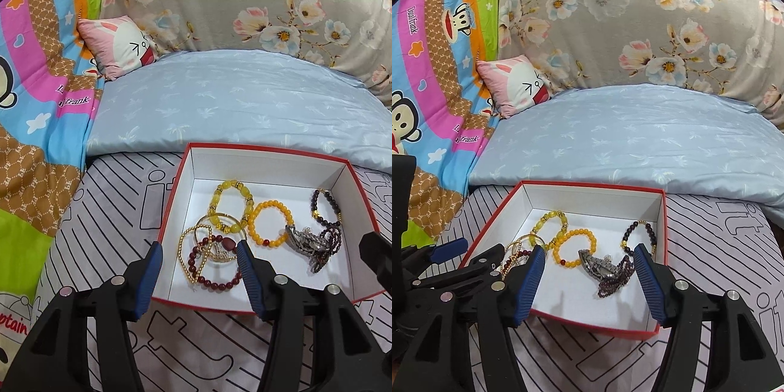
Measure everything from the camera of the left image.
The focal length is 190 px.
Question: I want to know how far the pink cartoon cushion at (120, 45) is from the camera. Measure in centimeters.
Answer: ~52.7 cm

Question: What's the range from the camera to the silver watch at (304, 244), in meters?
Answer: ~0.183 m

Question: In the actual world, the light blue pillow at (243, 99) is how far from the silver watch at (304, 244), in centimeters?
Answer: ~33.0 cm

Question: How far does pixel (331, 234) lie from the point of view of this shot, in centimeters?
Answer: ~18.0 cm

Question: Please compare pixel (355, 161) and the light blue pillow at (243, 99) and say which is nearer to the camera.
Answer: pixel (355, 161)

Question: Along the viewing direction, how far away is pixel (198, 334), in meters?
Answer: ~0.146 m

